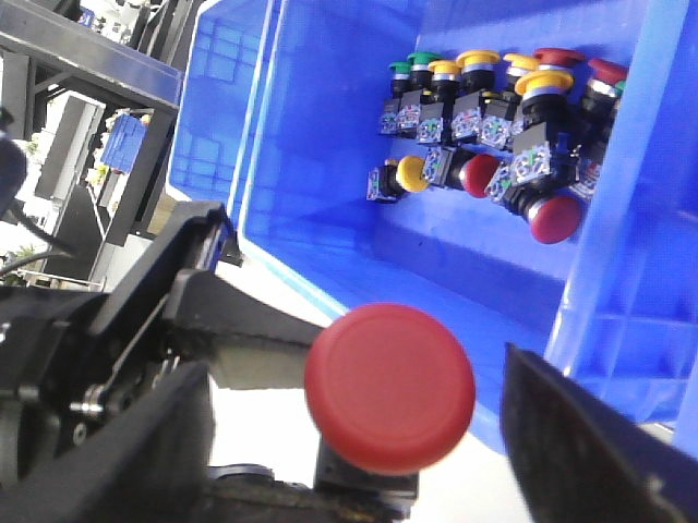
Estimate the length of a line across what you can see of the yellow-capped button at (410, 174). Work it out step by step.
Actual size ≈ 3.9 cm
Edge pixels: (407, 156), (414, 192)
Size in the image = √((414 - 407)² + (192 - 156)²) = 37 px
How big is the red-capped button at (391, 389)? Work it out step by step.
Actual size ≈ 3.3 cm
Edge pixels: (351, 310), (429, 464)
Size in the image = √((429 - 351)² + (464 - 310)²) = 173 px
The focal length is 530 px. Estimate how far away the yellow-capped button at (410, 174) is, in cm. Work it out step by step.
Distance = focal length × actual size / size in the image = 530 × 3.9 / 37 = 55.9 cm
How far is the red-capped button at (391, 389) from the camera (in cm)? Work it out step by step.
Distance = focal length × actual size / size in the image = 530 × 3.3 / 173 = 10.1 cm
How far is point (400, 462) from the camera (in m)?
0.10
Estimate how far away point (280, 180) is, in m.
0.57
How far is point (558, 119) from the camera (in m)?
0.37
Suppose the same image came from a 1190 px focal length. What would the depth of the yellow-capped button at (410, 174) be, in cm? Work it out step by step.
Distance = focal length × actual size / size in the image = 1190 × 3.9 / 37 = 125.4 cm
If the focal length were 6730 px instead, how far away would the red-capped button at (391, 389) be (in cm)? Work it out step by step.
Distance = focal length × actual size / size in the image = 6730 × 3.3 / 173 = 128.4 cm
